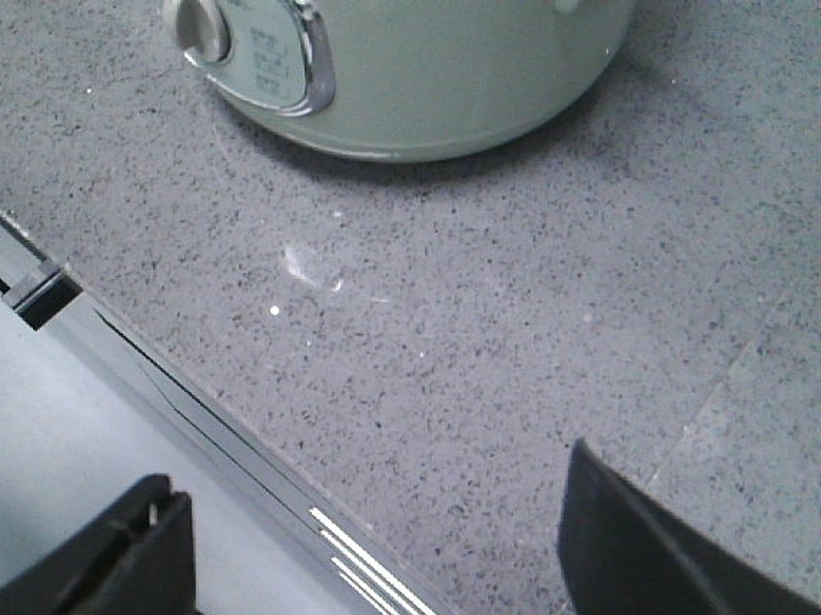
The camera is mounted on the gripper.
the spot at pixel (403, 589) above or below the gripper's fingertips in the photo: Below.
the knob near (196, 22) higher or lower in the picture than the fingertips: Higher.
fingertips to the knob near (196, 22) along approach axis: 0.227m.
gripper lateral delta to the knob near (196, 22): Left 0.073m.
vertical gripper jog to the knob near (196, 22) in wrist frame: Up 0.086m.
